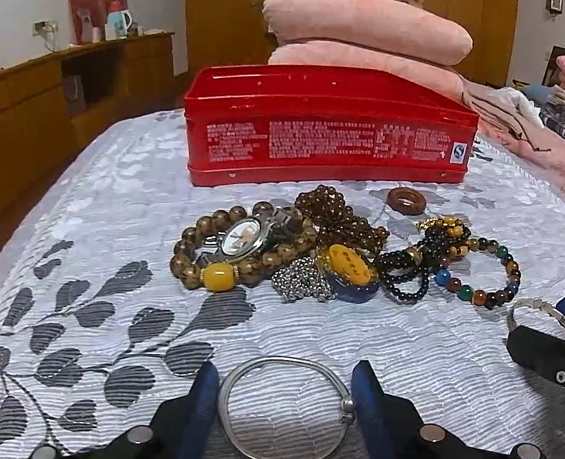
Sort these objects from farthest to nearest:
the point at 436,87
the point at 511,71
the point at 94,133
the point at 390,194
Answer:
the point at 511,71 → the point at 94,133 → the point at 436,87 → the point at 390,194

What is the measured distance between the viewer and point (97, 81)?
6.205 ft

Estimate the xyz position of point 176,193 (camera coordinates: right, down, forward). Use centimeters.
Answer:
(-7.8, -2.8, 24.2)

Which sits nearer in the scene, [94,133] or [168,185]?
[168,185]

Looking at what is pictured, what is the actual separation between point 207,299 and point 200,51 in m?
4.16

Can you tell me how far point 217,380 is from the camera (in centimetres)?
11.2

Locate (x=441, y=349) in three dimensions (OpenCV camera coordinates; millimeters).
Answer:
(70, 50, 130)

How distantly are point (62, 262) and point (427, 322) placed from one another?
0.671ft

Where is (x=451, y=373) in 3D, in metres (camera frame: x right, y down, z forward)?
(0.071, 0.057, 0.119)

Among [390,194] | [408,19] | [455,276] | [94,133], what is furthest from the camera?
[94,133]

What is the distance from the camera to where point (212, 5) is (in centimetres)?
325.3

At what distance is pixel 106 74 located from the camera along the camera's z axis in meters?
1.91

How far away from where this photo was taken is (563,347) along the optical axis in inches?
3.78

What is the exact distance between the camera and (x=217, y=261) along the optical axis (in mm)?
168

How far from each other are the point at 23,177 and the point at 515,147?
75.57 inches

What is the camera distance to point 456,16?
254.1 centimetres

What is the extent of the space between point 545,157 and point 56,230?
3.563 ft

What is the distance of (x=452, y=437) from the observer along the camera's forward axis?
6.3 cm

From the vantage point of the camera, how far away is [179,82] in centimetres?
333.6

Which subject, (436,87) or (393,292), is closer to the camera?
(393,292)

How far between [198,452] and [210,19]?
13.837 feet

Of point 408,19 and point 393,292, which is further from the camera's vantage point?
point 408,19

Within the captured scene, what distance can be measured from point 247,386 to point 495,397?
0.10 m
